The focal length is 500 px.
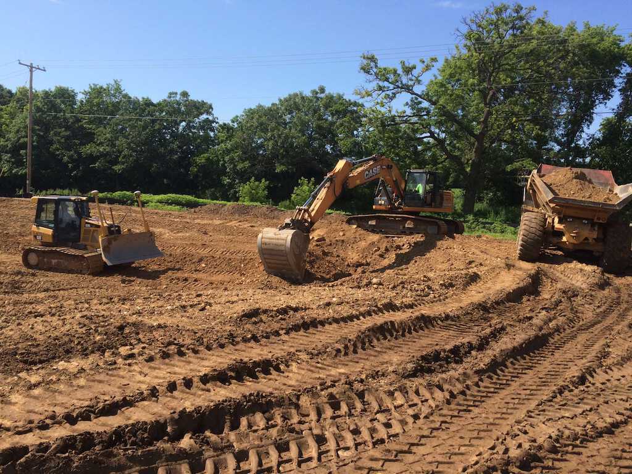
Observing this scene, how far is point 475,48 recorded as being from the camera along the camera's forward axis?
24.8 metres

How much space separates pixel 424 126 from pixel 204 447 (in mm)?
23934

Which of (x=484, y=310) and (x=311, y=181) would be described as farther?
(x=311, y=181)

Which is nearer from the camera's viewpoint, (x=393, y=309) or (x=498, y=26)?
(x=393, y=309)

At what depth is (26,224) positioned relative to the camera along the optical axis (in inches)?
719

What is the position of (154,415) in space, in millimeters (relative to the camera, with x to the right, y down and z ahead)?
(-1264, 1399, 3941)

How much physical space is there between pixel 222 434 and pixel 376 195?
14.0 m

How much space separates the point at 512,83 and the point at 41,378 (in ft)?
83.7

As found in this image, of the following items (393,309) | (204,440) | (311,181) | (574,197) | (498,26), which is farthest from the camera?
(311,181)

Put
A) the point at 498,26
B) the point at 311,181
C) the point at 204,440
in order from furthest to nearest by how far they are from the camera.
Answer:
the point at 311,181, the point at 498,26, the point at 204,440

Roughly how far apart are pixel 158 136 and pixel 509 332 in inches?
1429

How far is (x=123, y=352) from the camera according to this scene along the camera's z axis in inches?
210

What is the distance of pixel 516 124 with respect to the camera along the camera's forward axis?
25078mm

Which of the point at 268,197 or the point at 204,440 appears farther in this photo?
the point at 268,197

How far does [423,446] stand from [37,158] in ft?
136

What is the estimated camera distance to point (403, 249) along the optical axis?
13.4 metres

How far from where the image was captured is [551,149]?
86.9 ft

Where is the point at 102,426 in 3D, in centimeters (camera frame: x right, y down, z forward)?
(-159, 141, 374)

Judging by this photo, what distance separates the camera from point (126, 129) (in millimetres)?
38594

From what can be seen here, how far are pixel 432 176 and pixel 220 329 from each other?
11688 mm

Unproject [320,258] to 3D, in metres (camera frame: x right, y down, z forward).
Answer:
(0.11, 0.50, 11.83)

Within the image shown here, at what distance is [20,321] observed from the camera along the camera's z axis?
21.4ft

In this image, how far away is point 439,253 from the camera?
509 inches
